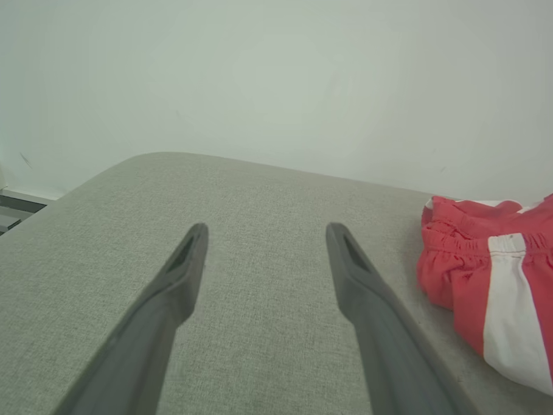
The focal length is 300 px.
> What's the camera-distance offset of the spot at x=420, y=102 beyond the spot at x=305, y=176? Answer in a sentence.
Depth difference is 10.9 centimetres.
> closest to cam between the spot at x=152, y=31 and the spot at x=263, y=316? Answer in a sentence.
The spot at x=263, y=316 sits closer.
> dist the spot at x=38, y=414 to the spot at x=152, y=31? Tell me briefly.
Looks like 66.0 centimetres.
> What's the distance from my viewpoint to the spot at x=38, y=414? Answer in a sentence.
It's about 15.5 centimetres away.
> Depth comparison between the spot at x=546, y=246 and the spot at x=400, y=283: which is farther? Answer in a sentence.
The spot at x=400, y=283 is the more distant one.
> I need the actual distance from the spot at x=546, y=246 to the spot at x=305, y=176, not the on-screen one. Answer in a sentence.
They're about 31.7 centimetres apart.
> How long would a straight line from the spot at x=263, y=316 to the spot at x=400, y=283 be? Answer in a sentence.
The distance is about 13.1 centimetres.
